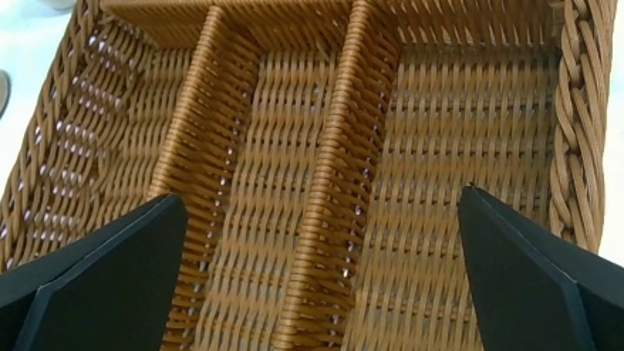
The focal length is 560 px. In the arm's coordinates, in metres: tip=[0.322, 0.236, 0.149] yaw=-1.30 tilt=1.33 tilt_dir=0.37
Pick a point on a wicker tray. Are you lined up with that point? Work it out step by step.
Wicker tray: pixel (424, 54)
Where the gripper would land if lowered vertically: (439, 276)
Error right in the picture ≈ 0.004 m
Error up in the picture ≈ 0.112 m
Picture right, in the arm's axes = (cos(yaw), sin(yaw)) = (cos(-1.30), sin(-1.30)) = (0.267, -0.964)
Picture up, in the arm's axes = (-sin(yaw), cos(yaw)) = (0.964, 0.267)
Move = error right × picture right + error up × picture up = 0.004 × (0.267, -0.964) + 0.112 × (0.964, 0.267) = (0.109, 0.026) m
Target = tip + move = (0.322, 0.236) + (0.109, 0.026) = (0.431, 0.262) m
Length of the move = √(0.109² + 0.026²) = 0.112 m
Lined up (within 0.02 m)? 0.112 ≥ 0.02, so no
